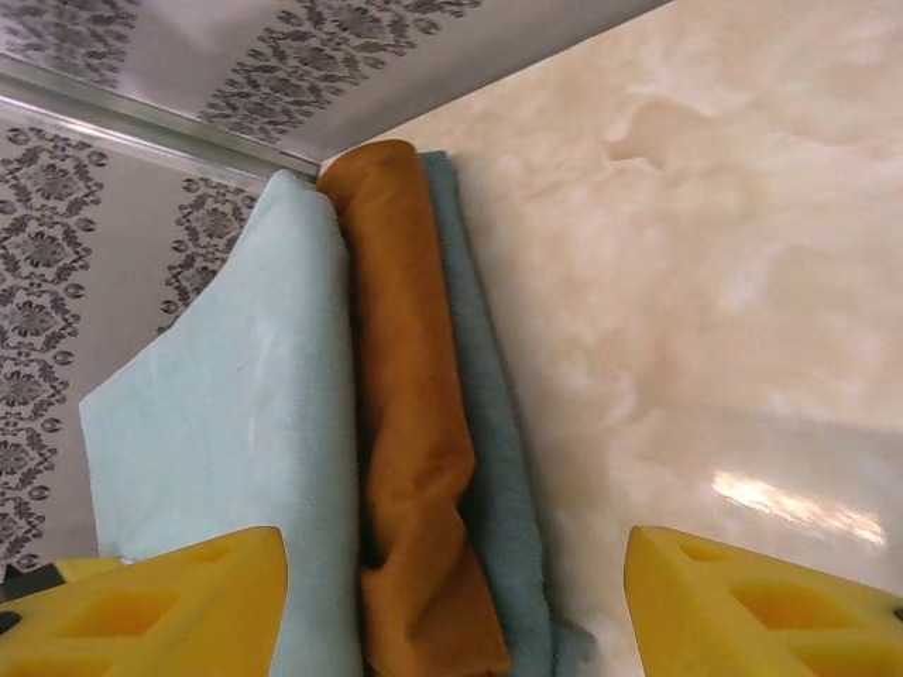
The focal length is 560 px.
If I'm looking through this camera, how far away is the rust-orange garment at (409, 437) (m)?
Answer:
0.217 m.
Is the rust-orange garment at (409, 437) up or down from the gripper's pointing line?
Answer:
Down.
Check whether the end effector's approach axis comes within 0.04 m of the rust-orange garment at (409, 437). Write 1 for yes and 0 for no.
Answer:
0
